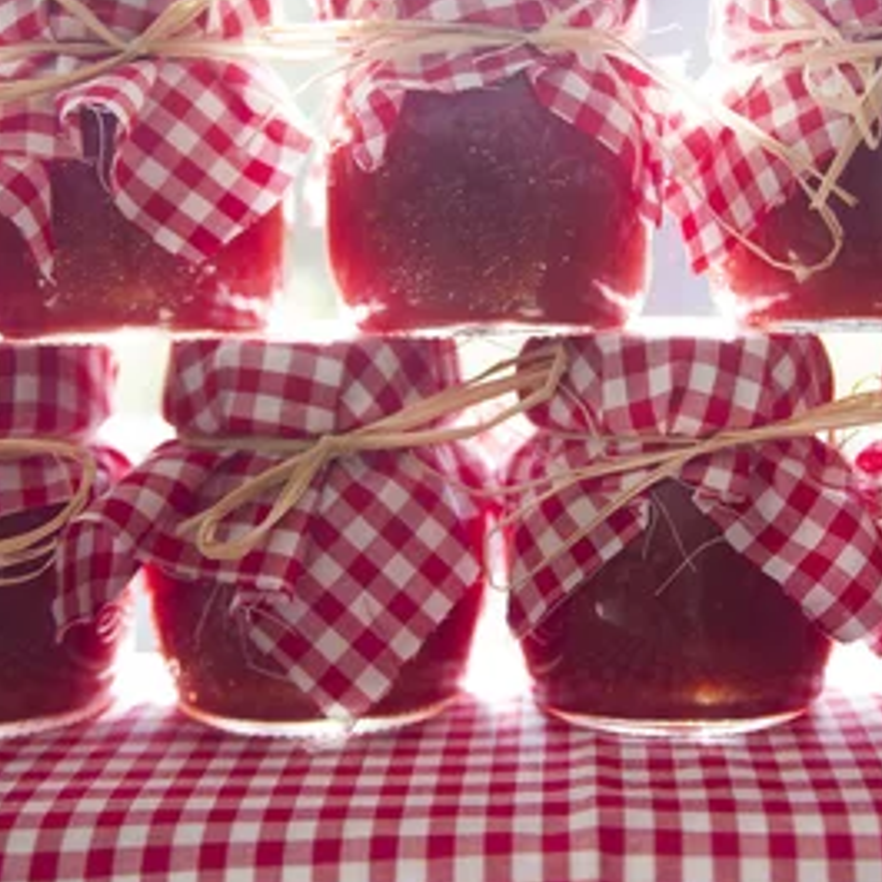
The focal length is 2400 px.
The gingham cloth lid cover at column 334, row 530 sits 487 millimeters from the camera.
